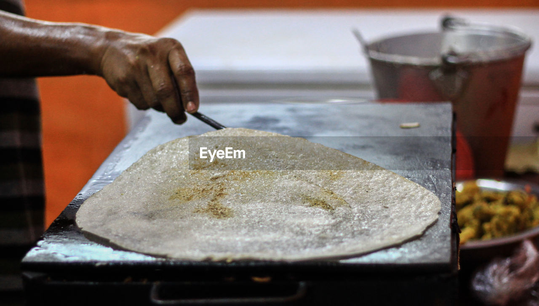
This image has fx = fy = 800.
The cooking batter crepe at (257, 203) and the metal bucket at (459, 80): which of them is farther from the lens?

the metal bucket

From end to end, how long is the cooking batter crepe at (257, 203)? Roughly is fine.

around 35 cm

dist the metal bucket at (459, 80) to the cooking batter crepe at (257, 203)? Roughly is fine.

around 73 cm

